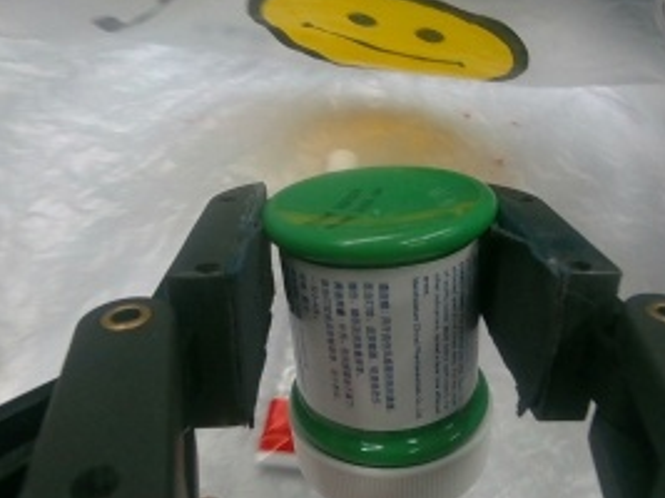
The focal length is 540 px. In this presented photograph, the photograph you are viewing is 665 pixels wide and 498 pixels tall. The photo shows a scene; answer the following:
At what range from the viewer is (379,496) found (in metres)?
0.091

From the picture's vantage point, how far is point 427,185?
0.087 meters

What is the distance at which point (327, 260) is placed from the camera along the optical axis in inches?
2.85

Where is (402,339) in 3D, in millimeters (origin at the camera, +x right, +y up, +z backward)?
(10, -13, -77)

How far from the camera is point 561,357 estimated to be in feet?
0.219

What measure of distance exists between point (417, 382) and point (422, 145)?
201 millimetres

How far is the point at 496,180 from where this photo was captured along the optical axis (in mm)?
255

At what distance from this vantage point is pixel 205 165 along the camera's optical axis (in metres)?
0.246

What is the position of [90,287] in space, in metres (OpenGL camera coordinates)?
(-0.088, -0.014, -0.197)

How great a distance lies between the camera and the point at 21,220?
213 millimetres

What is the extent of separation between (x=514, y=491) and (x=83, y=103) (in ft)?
0.818

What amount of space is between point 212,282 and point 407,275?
2.5cm

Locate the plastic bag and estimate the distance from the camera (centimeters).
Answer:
[3,190], 22.1 centimeters

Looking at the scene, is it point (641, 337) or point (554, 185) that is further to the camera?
point (554, 185)

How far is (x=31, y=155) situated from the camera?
0.773 ft

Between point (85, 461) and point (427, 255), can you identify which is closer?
point (85, 461)

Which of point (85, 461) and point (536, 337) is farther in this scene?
point (536, 337)

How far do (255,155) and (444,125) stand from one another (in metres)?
0.100
